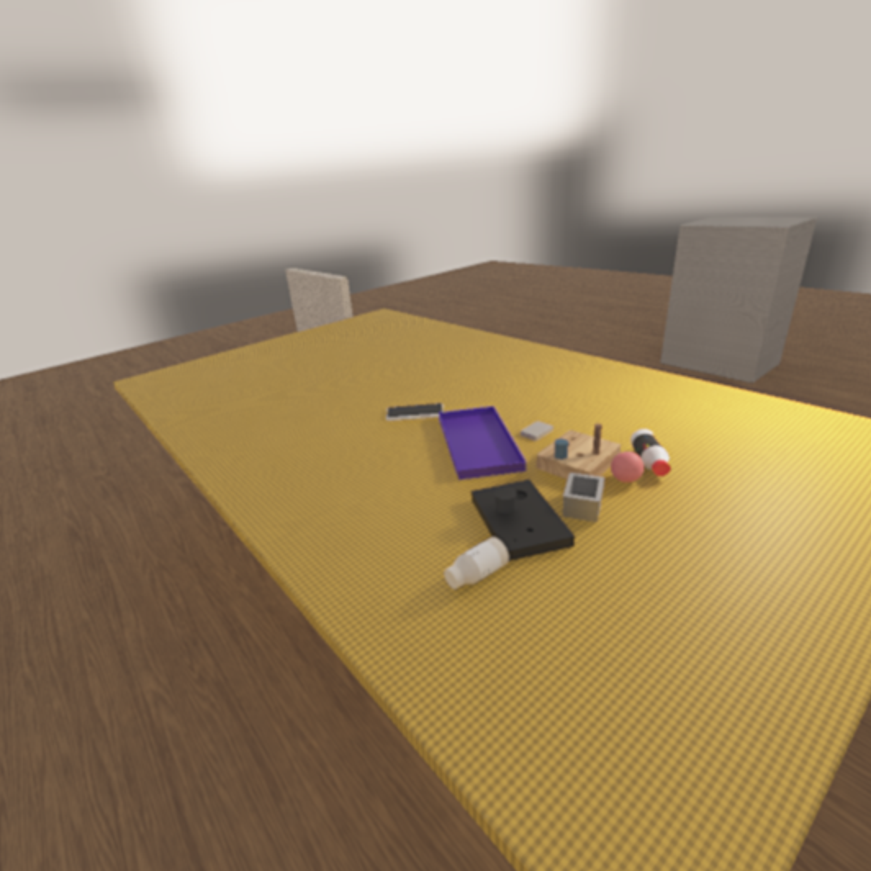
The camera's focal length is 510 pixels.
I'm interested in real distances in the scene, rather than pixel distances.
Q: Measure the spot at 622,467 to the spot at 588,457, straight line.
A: 7.3 cm
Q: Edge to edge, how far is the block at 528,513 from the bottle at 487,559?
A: 0.8 cm
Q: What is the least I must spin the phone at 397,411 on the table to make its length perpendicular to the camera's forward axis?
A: 2°
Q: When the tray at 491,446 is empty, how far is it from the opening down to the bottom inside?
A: 2.0 cm
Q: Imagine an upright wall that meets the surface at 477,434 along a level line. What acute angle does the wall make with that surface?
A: 90°
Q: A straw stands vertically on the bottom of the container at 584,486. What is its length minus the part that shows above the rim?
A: 3.6 cm
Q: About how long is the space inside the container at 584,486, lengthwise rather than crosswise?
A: 6.1 cm
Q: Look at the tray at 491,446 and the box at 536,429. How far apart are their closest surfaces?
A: 3.0 cm
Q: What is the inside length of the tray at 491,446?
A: 27.2 cm
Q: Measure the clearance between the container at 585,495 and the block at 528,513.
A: 1.8 cm
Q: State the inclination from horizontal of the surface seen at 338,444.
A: 0°
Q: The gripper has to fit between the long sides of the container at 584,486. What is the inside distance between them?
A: 4.4 cm
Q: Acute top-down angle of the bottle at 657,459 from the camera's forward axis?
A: 4°
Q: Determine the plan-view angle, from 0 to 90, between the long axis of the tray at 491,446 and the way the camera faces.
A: 6°
